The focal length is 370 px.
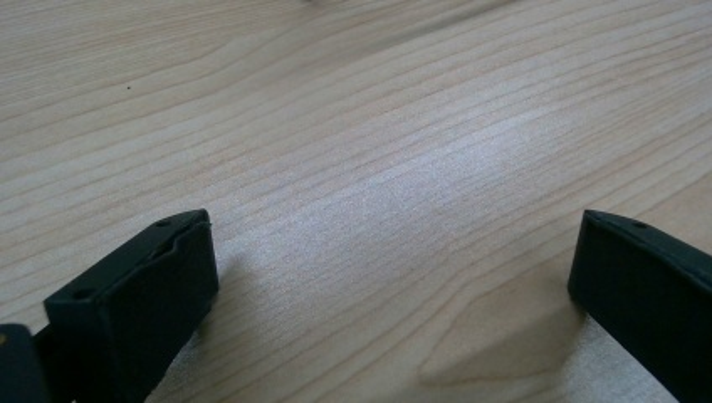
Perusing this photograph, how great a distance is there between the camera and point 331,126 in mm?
121

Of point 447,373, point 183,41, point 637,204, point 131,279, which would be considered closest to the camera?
point 131,279

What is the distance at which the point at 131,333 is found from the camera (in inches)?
2.37

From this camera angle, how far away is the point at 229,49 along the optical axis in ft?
0.448

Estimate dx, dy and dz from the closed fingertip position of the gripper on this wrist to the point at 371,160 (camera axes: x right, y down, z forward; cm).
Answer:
(-0.5, -2.1, 0.2)

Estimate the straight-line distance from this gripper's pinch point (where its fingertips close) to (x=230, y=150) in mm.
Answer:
56

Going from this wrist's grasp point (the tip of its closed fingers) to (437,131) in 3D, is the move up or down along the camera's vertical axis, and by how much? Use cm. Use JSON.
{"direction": "up", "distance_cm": 3.1}

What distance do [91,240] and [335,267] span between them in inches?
2.79

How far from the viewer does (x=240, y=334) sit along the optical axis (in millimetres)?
93

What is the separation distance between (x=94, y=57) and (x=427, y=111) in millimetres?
124

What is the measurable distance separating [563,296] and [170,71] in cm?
14.7

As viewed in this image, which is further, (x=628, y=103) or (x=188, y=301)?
(x=628, y=103)

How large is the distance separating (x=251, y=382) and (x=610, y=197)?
114mm

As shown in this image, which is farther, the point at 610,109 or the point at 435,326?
the point at 610,109

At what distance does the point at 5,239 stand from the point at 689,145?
8.34 inches

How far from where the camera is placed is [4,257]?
0.102 metres

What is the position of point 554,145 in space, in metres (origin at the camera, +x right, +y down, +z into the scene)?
(0.065, -0.018, 0.118)

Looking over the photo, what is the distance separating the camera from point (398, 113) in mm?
124

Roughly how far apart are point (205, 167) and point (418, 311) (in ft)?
0.255

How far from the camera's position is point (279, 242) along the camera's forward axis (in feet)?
0.341

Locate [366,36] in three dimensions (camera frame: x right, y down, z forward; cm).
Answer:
(0.4, -6.4, 14.0)

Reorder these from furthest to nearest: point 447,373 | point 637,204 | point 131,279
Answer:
point 637,204
point 447,373
point 131,279

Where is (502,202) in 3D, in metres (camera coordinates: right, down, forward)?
(0.044, 0.000, 0.109)

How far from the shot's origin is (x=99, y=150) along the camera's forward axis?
11.7 centimetres

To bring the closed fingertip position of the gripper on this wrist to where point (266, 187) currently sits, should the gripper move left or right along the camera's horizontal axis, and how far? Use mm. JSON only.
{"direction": "left", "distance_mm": 37}

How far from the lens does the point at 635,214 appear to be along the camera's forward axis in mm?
107

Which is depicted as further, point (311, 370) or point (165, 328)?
point (311, 370)
